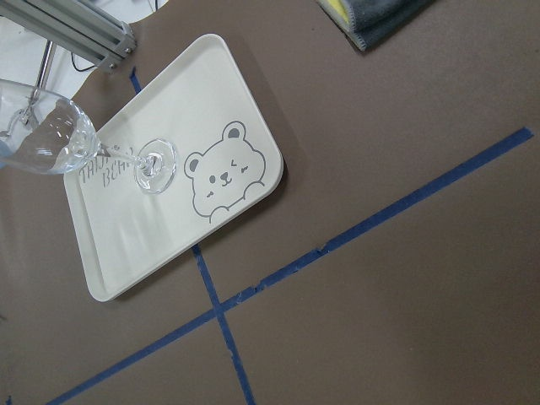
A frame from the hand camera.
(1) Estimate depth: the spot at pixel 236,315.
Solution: Approx. 39.6 centimetres
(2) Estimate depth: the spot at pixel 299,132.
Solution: Approx. 39.4 centimetres
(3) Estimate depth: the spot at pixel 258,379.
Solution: Approx. 37.3 centimetres
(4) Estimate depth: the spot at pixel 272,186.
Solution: Approx. 38.5 centimetres
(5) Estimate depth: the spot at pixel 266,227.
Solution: Approx. 39.5 centimetres
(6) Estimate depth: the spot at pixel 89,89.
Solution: Approx. 57.5 centimetres
